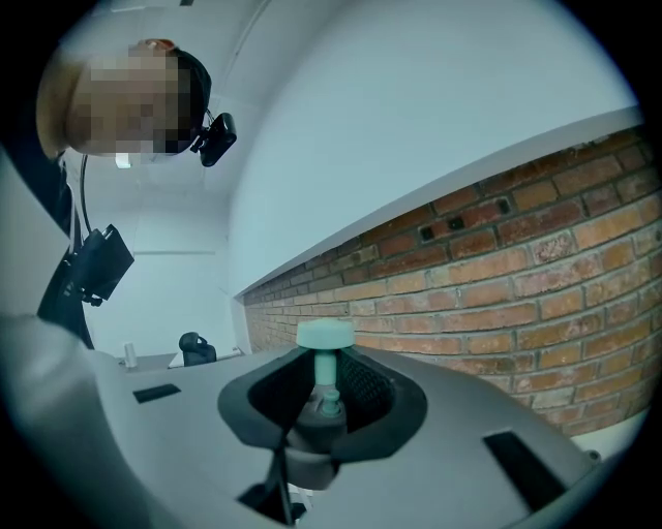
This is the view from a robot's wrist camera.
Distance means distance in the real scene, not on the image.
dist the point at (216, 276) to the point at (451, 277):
259 centimetres.
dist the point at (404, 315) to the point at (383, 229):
26 centimetres.
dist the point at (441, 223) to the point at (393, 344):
37 centimetres.
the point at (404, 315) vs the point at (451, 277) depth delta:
9 centimetres.
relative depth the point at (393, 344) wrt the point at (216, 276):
-161 centimetres.
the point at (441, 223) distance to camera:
33 centimetres.
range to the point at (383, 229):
45 centimetres.
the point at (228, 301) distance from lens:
206 centimetres.
